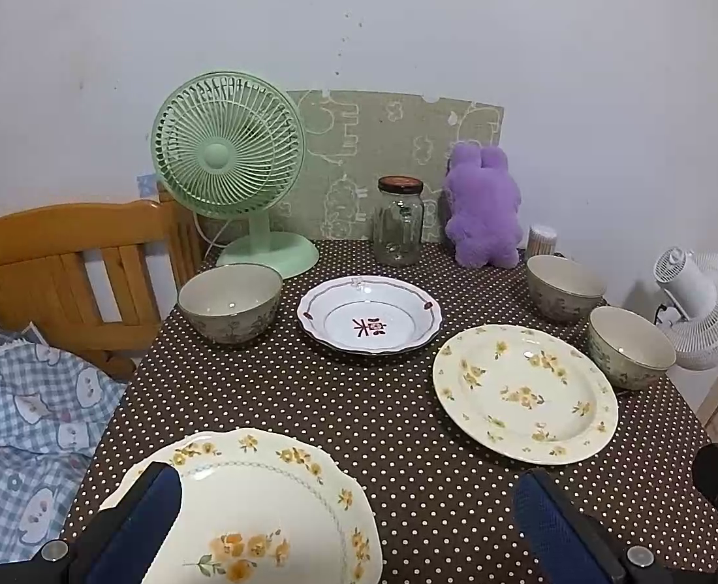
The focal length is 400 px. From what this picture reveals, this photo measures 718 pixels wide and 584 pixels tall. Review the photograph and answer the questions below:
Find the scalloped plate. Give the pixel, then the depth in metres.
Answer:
(270, 554), 0.228 metres

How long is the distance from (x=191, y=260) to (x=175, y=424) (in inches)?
16.80

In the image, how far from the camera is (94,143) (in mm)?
591

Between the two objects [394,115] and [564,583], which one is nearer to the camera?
[564,583]

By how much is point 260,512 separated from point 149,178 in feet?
2.022

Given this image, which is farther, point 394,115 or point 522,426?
point 394,115

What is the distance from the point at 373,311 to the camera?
0.512m

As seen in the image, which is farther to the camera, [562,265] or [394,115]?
[394,115]

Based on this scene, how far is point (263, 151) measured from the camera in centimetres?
45.6

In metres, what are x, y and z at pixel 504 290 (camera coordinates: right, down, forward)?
(0.227, -0.006, 0.601)

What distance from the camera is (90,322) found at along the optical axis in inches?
30.01

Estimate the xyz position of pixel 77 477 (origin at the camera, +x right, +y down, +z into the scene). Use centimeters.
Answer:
(-40.6, 25.3, 42.5)

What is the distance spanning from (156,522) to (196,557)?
199 millimetres

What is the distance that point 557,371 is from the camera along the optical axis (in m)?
0.398

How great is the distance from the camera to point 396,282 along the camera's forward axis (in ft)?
1.751

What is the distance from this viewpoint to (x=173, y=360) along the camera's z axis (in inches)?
16.66

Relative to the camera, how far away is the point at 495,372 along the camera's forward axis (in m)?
0.411

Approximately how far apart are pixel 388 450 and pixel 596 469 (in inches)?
8.19
